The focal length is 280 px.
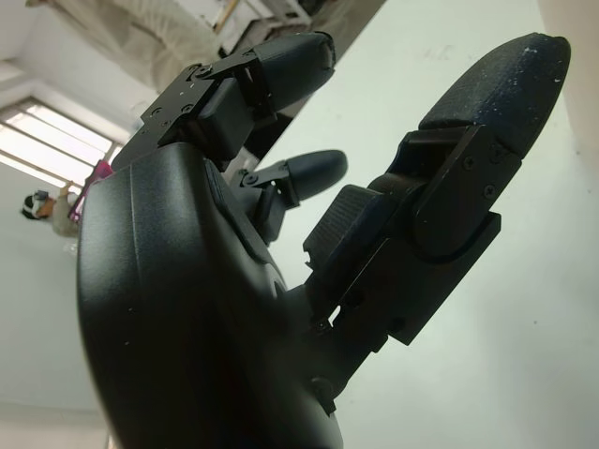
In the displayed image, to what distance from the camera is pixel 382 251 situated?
6.8cm

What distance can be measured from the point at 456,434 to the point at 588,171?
0.201 m

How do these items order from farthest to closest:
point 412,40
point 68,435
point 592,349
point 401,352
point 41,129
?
point 41,129, point 68,435, point 412,40, point 401,352, point 592,349

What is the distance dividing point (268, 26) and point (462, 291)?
3.120 metres

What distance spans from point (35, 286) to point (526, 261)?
253.0 centimetres

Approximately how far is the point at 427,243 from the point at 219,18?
9.688ft

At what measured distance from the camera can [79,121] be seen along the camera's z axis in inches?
126.60

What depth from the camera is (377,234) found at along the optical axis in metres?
0.070

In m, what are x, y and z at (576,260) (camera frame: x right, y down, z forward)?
(0.177, 0.023, 0.178)

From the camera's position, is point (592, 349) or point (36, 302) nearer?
point (592, 349)

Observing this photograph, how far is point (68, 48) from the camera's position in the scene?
8.946 feet

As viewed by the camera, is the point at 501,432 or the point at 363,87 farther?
the point at 363,87

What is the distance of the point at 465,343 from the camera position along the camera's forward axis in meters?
0.208

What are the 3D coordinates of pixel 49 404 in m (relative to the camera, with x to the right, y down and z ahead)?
(-1.408, 1.014, 1.506)

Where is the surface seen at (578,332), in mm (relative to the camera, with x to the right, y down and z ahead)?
(167, 64, 167)

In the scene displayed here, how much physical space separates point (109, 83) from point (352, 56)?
3597 mm

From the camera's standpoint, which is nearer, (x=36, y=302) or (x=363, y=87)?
(x=363, y=87)

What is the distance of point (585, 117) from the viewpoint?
0.171 meters

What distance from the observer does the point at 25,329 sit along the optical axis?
5.357 feet

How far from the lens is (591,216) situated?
0.589ft

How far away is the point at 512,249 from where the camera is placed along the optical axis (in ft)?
0.677

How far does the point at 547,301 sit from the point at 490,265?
4.0cm

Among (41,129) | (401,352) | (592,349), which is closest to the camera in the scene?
(592,349)
